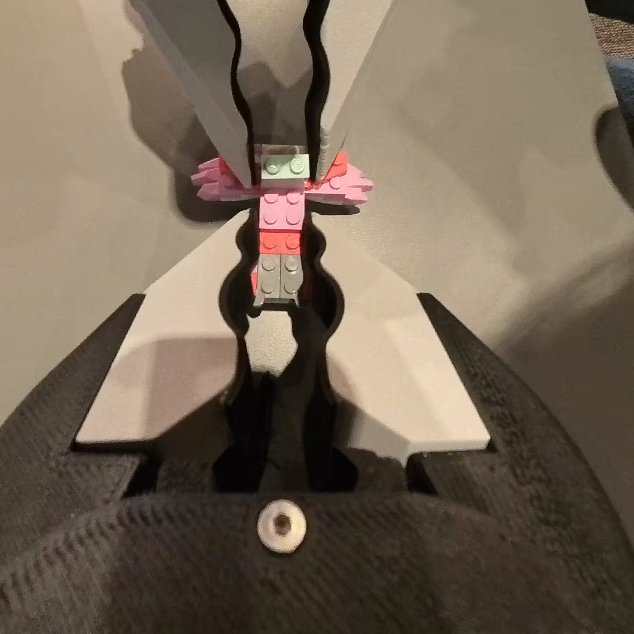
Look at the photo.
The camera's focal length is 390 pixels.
[request] Is the spot at pixel column 506, row 120 or the spot at pixel column 337, row 167 the nearer one?
1. the spot at pixel column 337, row 167
2. the spot at pixel column 506, row 120
[reply] 1. the spot at pixel column 337, row 167
[request] Which of these is closer to the viewer: the pale green brick seen at column 284, row 169 or the spot at pixel column 262, row 112?
1. the spot at pixel column 262, row 112
2. the pale green brick seen at column 284, row 169
[reply] 2. the pale green brick seen at column 284, row 169
[request] Could you estimate how far the spot at pixel column 374, row 425 is from the camera?
1. 13.1 cm
2. 7.1 cm
3. 24.0 cm
[reply] 2. 7.1 cm
[request] How far from the camera would you say the spot at pixel column 400, row 311 is?
1. 9.3 cm
2. 15.4 cm
[reply] 1. 9.3 cm
[request] Is the spot at pixel column 481, row 5 out past 7.8 cm from the camera?
1. No
2. Yes
[reply] 2. Yes
[request] What's the z-distance of the spot at pixel column 188, row 199 from the camera?
1. 7.3 cm
2. 15.6 cm
[reply] 2. 15.6 cm
